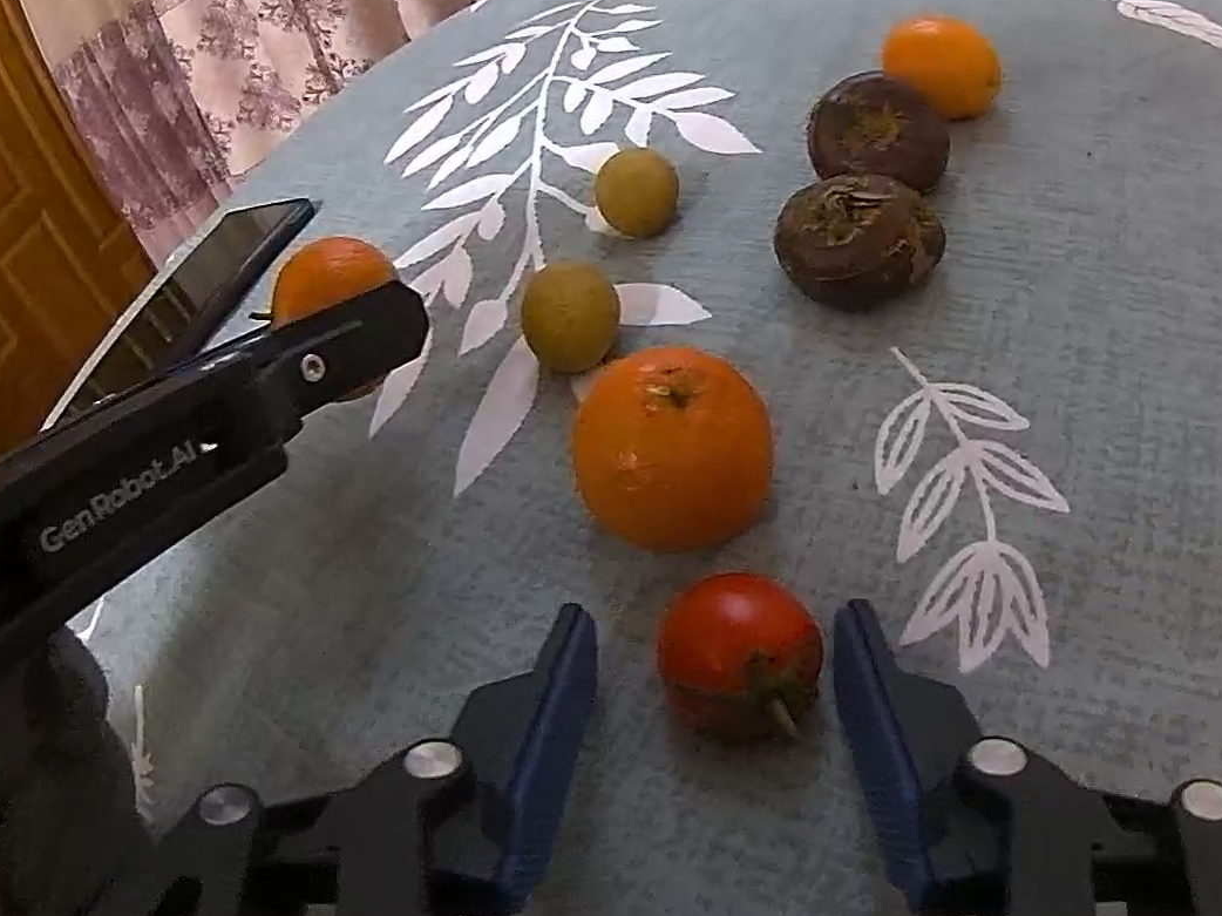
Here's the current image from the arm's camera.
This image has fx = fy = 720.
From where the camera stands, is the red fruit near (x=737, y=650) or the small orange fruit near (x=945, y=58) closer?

The red fruit, it seems.

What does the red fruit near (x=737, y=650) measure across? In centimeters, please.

Approximately 2.6 cm.

